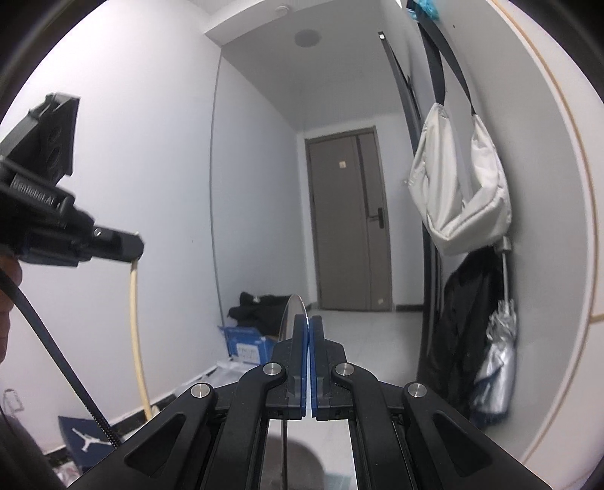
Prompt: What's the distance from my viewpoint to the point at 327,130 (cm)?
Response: roughly 237.9 centimeters

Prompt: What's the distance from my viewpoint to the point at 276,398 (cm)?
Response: roughly 6.7 centimeters

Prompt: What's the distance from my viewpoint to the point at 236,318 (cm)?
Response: roughly 129.9 centimeters

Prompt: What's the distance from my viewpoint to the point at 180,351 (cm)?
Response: roughly 102.0 centimeters

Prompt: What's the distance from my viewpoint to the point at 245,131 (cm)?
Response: roughly 161.0 centimeters

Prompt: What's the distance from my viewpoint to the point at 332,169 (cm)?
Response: roughly 242.8 centimeters

